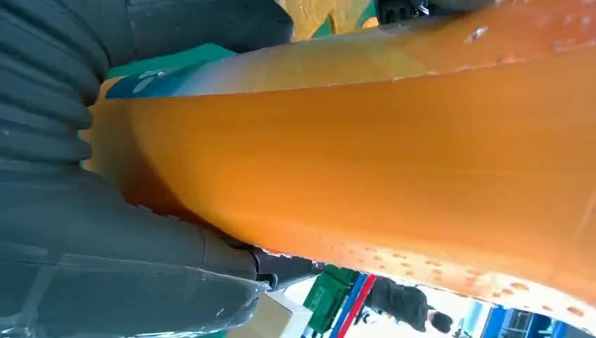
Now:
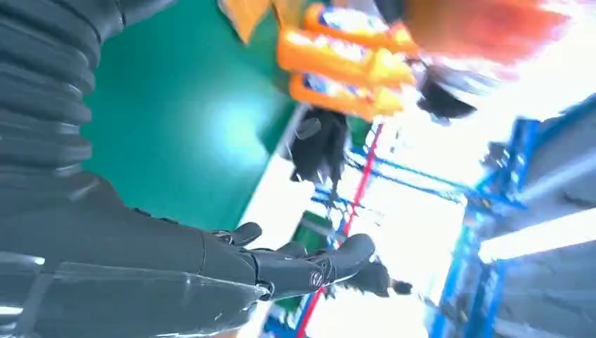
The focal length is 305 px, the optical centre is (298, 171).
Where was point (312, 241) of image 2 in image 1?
hidden
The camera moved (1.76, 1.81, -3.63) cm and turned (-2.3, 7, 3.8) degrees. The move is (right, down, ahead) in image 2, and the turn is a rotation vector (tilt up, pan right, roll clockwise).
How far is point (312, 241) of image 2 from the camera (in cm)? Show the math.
Match in image 1: hidden, so can't triangulate
Depth ≈ 180.9 cm
